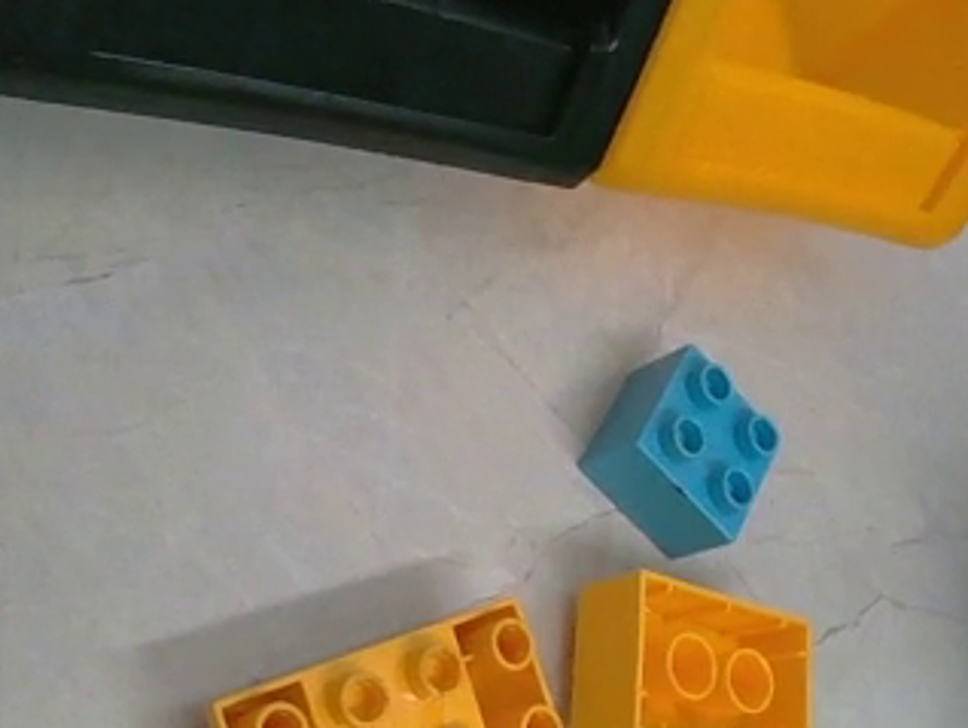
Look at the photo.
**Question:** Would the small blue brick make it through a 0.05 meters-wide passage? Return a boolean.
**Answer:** True

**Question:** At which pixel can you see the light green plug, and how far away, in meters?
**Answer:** No light green plug in this image

